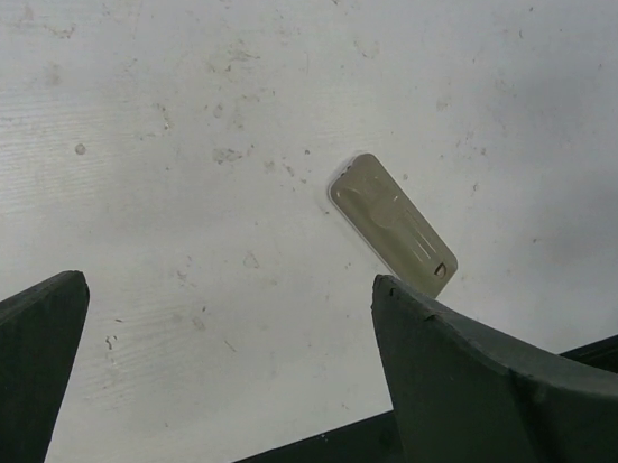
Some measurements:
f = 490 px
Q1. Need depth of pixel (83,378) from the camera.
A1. Close to 0.306 m.

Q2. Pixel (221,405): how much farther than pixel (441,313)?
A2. 0.242 m more distance.

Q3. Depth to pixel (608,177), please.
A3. That's 0.544 m.

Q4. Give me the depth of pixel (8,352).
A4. 0.093 m, roughly.

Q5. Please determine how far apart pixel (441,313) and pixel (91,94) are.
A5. I'd say 0.280 m.

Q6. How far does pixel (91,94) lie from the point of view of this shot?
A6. Maybe 0.303 m.

